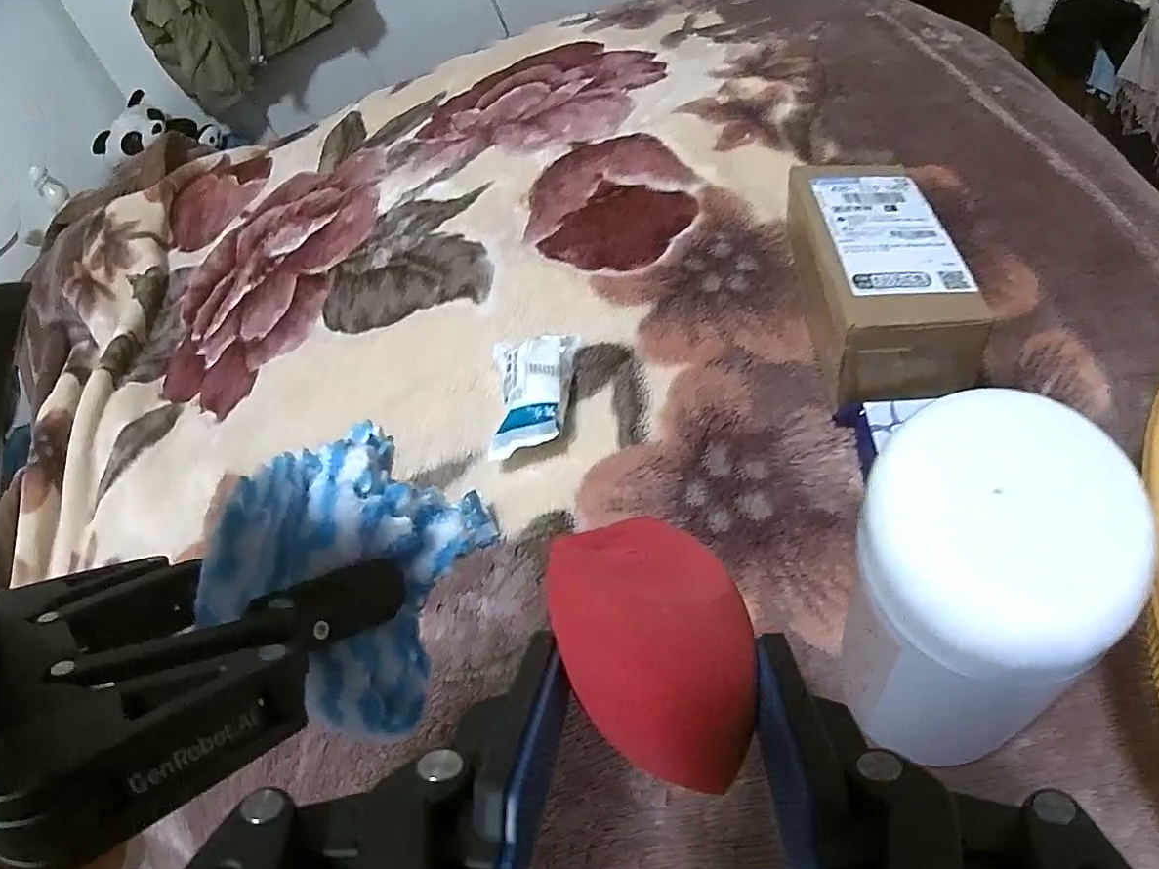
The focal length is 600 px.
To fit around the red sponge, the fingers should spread 0.033m.
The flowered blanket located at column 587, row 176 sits 0.527m from the camera.
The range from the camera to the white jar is 0.145m.
